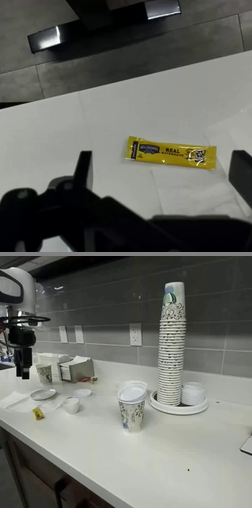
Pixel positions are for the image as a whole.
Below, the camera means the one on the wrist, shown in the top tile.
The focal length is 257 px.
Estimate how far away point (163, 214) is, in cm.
33.0
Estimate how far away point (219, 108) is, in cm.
30.9
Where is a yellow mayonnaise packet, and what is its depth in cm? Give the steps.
Pixel: (171, 153)
Endpoints: (126, 148), (216, 158)
Size in the image = √((216 − 126)² + (158 − 148)²) = 91 px
True size ≈ 10.9 cm
Distance = focal length × true size / size in the image = 257 × 10.9 / 91 = 30.8 cm
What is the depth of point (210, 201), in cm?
32.1
